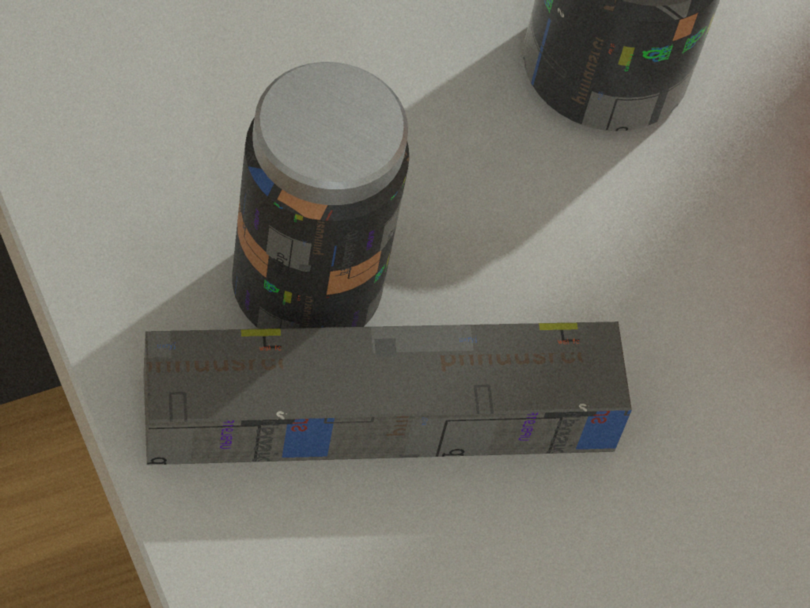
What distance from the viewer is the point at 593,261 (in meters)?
1.04

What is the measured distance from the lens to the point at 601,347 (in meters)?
0.97

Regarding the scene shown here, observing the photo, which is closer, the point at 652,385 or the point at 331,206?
the point at 331,206

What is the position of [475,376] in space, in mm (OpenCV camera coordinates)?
(28, 29, 959)

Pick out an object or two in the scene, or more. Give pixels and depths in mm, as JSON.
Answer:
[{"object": "box", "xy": [383, 392], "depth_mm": 951}]

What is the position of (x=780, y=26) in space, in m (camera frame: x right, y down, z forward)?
(0.175, -0.130, 1.117)

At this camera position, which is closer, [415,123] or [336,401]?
[336,401]

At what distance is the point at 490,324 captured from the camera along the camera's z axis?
0.97m

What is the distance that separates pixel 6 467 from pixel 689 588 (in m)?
0.96

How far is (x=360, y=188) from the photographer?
0.90m

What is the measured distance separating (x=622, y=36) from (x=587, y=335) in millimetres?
131

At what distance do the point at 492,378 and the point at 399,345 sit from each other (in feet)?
0.13

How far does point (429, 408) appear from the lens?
0.95 metres

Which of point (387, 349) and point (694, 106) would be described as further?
point (694, 106)

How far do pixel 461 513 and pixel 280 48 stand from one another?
24.0 centimetres

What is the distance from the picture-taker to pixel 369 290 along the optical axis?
0.97 meters

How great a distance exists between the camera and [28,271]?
39.62 inches

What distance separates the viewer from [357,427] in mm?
953
